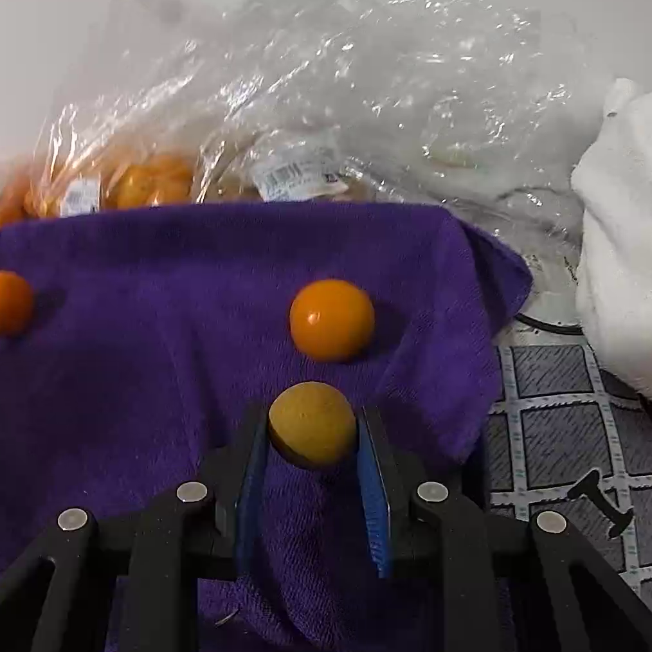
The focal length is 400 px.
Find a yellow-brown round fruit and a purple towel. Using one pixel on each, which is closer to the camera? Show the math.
Yellow-brown round fruit: pixel (312, 428), depth ~ 11.2 cm
Purple towel: pixel (159, 323), depth ~ 19.4 cm
Comparison: 11.2 < 19.4
Answer: yellow-brown round fruit
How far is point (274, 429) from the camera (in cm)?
11.5
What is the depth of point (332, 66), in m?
0.231
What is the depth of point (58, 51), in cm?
26.5
